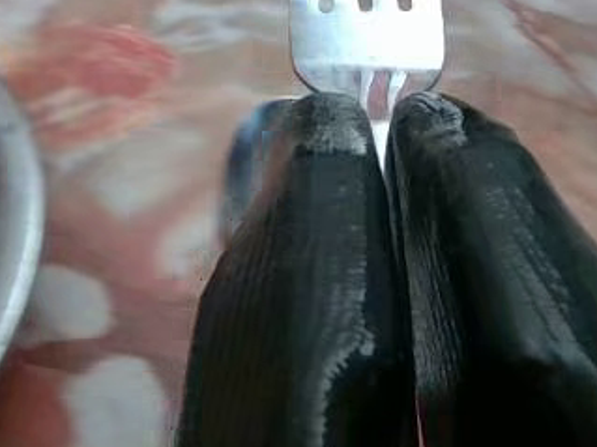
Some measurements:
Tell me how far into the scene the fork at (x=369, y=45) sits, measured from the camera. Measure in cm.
11.5 centimetres from the camera.
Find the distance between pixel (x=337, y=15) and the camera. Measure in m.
Somewhere near 0.118 metres.
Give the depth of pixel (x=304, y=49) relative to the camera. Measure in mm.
Pixel (x=304, y=49) sits about 118 millimetres away.
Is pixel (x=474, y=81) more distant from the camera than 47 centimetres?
No
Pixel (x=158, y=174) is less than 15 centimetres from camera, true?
No
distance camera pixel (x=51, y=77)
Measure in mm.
247 millimetres or so.
